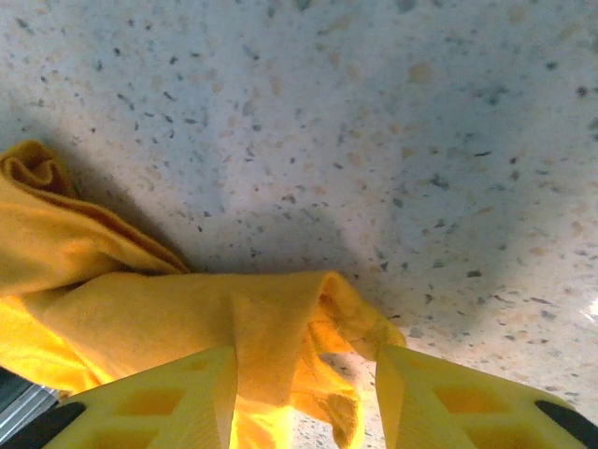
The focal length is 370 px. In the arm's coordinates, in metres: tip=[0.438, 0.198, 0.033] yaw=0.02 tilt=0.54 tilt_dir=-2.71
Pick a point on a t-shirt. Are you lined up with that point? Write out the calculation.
T-shirt: at (140, 309)
Where the gripper would land: (328, 325)
Offset right in the image ≈ -0.056 m
Offset up in the image ≈ -0.006 m (measured in the arm's xy plane; from this camera angle, the point appears above the landing spot)
Image right, in the arm's axes = (cos(yaw), sin(yaw)) = (cos(0.02), sin(0.02)) = (1.000, 0.020)
Image up, in the arm's axes = (-sin(yaw), cos(yaw)) = (-0.020, 1.000)
Move = offset right × image right + offset up × image up = -0.056 × (1.000, 0.020) + (-0.006) × (-0.020, 1.000) = (-0.056, -0.007) m
New position = tip + move = (0.438, 0.198) + (-0.056, -0.007) = (0.382, 0.191) m
Length of the move = √((-0.056)² + (-0.007)²) = 0.056 m
Lined up (within 0.02 m)? 0.056 ≥ 0.02, so no
